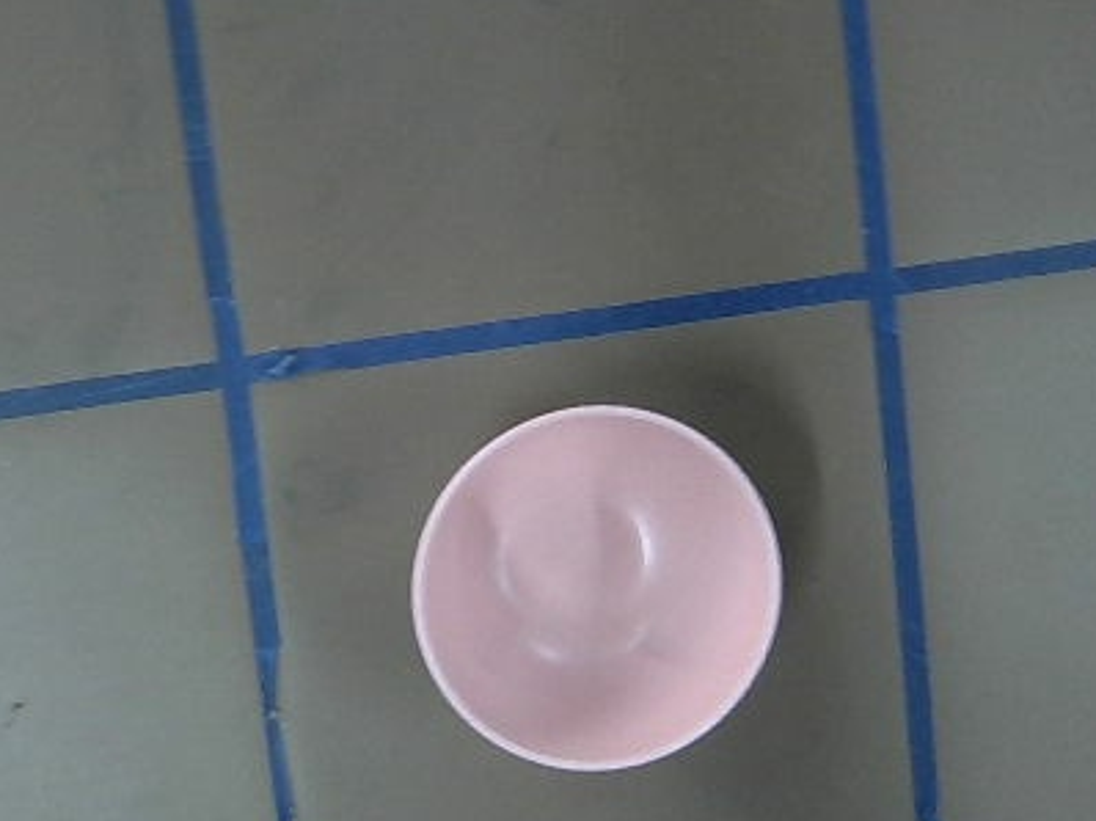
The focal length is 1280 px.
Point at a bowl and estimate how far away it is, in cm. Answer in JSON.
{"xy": [598, 582], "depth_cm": 46.3}
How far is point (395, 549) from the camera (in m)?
0.463
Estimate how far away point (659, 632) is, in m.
0.457
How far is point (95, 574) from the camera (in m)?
0.458
